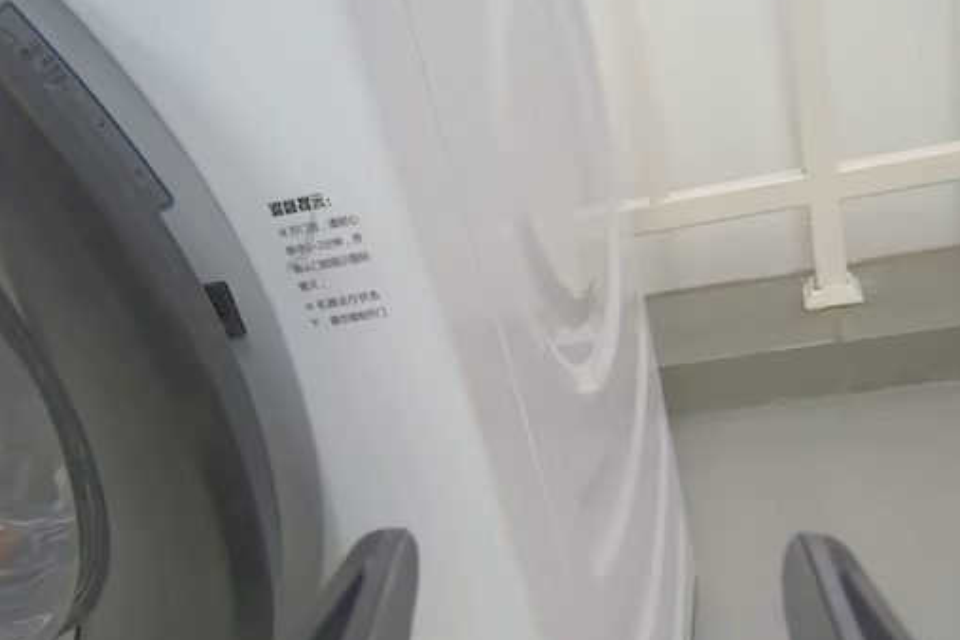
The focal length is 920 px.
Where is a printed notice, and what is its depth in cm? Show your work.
Pixel: (324, 250)
Edges: (311, 194), (340, 329)
Size in pixels = √((340 - 311)² + (329 - 194)²) = 138 px
True size ≈ 4.6 cm
Depth = focal length · true size / size in pixels = 920 · 4.6 / 138 = 30.7 cm
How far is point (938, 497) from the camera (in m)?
0.881
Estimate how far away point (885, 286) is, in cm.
112.5
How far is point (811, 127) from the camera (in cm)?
102.1
